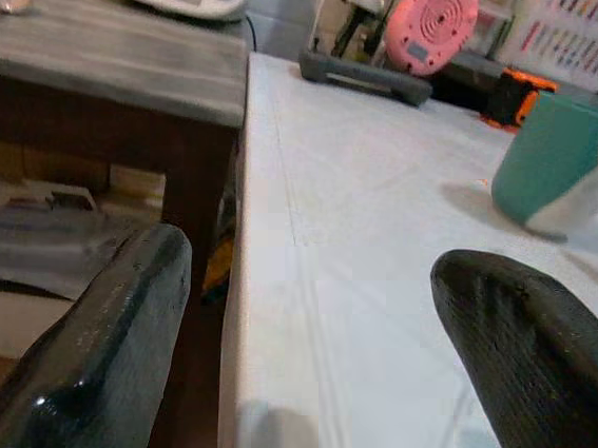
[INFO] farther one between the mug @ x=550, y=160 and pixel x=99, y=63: Pixel x=99, y=63.
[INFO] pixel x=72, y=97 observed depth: 37.4 centimetres.
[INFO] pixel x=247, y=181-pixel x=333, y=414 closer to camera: Pixel x=333, y=414.
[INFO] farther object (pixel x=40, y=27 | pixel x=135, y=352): Pixel x=40, y=27.
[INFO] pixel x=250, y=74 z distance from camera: 54.7 centimetres.
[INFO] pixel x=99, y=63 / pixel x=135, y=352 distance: 40.9 centimetres.
